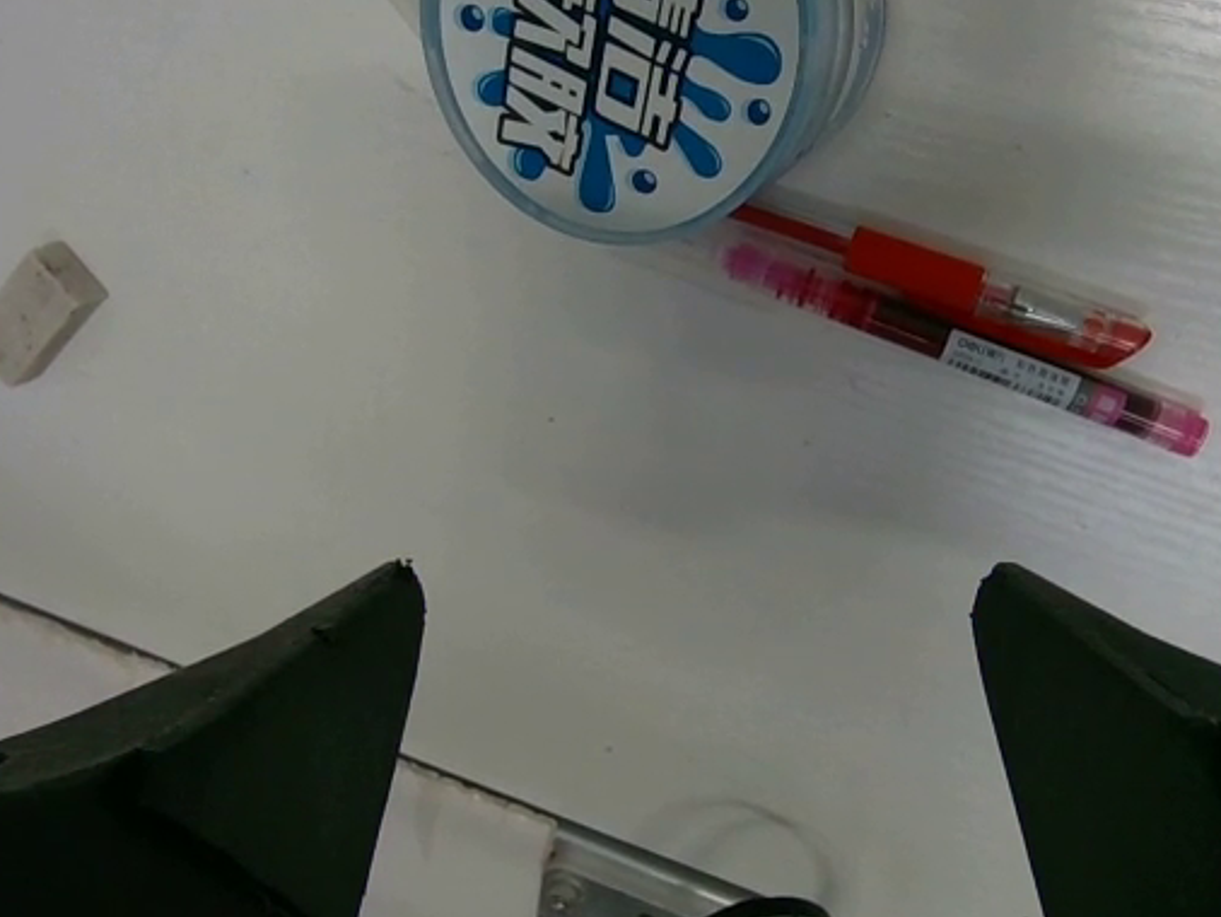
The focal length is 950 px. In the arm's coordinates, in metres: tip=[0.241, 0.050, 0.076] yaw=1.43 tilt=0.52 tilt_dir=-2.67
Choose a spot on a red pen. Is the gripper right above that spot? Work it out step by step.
Red pen: pixel (1065, 326)
Going straight down, the gripper lands at: (821, 380)
Offset right in the picture ≈ 0.053 m
Offset up in the picture ≈ 0.021 m
Picture right, in the arm's axes = (cos(yaw), sin(yaw)) = (cos(1.43), sin(1.43)) = (0.140, 0.990)
Picture up, in the arm's axes = (-sin(yaw), cos(yaw)) = (-0.990, 0.140)
Move = offset right × picture right + offset up × picture up = 0.053 × (0.140, 0.990) + 0.021 × (-0.990, 0.140) = (-0.013, 0.055) m
Target = tip + move = (0.241, 0.050) + (-0.013, 0.055) = (0.228, 0.105) m
Length of the move = √((-0.013)² + 0.055²) = 0.057 m
Lined up (within 0.02 m)? 0.057 ≥ 0.02, so no
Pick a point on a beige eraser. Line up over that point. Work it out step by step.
Beige eraser: pixel (51, 290)
Going straight down, the gripper lands at: (821, 380)
Offset right in the picture ≈ -0.229 m
Offset up in the picture ≈ 0.008 m
Picture right, in the arm's axes = (cos(yaw), sin(yaw)) = (cos(1.43), sin(1.43)) = (0.140, 0.990)
Picture up, in the arm's axes = (-sin(yaw), cos(yaw)) = (-0.990, 0.140)
Move = offset right × picture right + offset up × picture up = -0.229 × (0.140, 0.990) + 0.008 × (-0.990, 0.140) = (-0.040, -0.226) m
Target = tip + move = (0.241, 0.050) + (-0.040, -0.226) = (0.201, -0.176) m
Length of the move = √((-0.040)² + (-0.226)²) = 0.230 m
Lined up before the move (within 0.02 m)? 0.230 ≥ 0.02, so no
